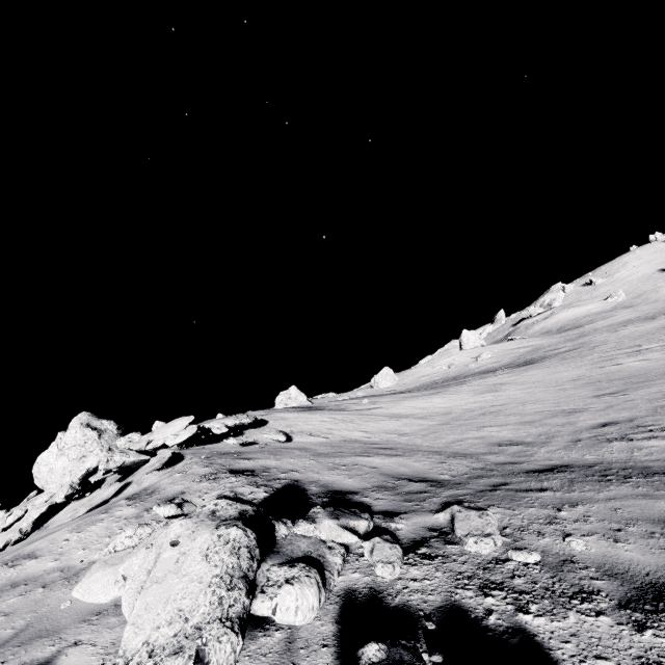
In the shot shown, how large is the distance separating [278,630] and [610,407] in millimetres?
12632

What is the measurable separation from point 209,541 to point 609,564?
3.85 metres

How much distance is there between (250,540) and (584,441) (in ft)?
29.6

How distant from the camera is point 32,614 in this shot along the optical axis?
381 cm

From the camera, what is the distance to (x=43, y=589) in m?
4.41

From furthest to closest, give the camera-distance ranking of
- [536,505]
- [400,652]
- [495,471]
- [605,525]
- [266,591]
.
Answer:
[495,471]
[536,505]
[605,525]
[266,591]
[400,652]

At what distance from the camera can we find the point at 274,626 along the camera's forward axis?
303 cm

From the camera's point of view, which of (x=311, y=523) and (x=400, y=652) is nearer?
(x=400, y=652)

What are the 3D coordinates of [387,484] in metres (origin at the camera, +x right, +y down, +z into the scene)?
(1.05, 2.94, 6.43)

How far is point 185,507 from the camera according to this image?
14.4 feet

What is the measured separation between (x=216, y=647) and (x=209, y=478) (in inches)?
213

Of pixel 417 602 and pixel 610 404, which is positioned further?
pixel 610 404

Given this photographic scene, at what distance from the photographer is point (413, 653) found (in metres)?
2.31

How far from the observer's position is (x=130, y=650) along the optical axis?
2072 millimetres

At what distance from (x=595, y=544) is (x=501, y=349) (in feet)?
140

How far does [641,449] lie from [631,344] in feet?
77.9

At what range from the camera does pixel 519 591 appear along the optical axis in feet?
10.1

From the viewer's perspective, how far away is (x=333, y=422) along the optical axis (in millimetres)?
14195

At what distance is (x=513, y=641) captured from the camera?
2.58m

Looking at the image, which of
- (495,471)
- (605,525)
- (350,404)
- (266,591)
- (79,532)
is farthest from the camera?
(350,404)

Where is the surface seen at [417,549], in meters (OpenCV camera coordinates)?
(1.00, 2.57, 3.95)

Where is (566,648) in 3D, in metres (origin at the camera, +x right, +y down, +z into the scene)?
(1.74, 2.35, 2.47)

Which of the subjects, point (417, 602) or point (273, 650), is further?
point (417, 602)
